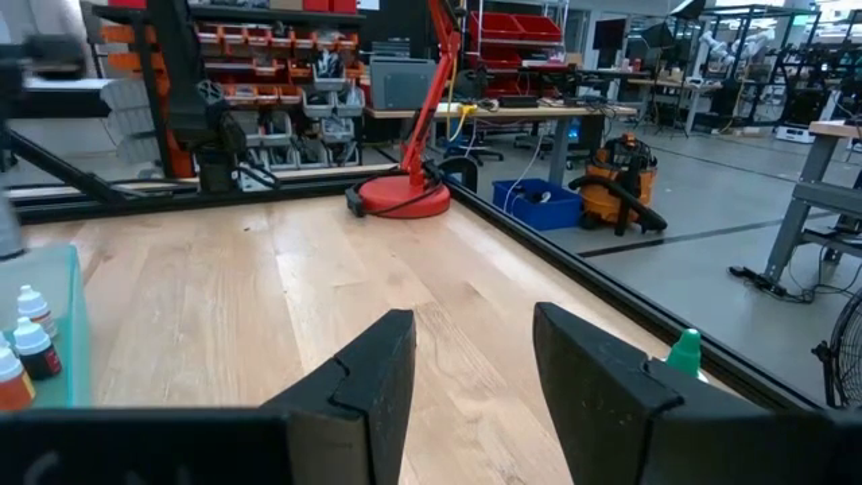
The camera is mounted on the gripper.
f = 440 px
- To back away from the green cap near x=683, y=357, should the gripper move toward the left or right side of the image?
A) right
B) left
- B) left
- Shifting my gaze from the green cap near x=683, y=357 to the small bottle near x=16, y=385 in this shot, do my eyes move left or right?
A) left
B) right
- A) left
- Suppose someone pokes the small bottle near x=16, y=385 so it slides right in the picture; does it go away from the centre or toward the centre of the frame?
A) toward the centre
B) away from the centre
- A) toward the centre
